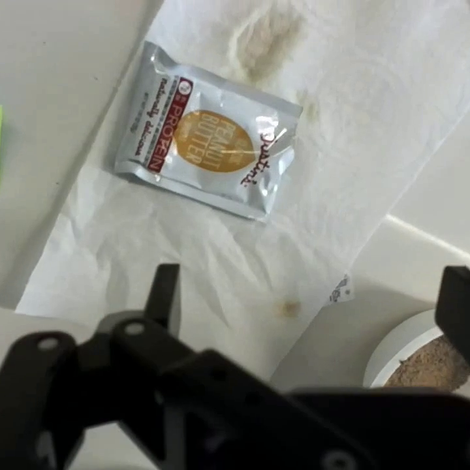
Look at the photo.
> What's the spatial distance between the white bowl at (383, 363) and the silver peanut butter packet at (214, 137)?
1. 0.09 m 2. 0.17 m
2
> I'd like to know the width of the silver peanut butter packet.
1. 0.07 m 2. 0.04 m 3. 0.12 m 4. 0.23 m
1
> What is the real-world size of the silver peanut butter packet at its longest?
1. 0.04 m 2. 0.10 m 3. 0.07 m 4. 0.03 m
2
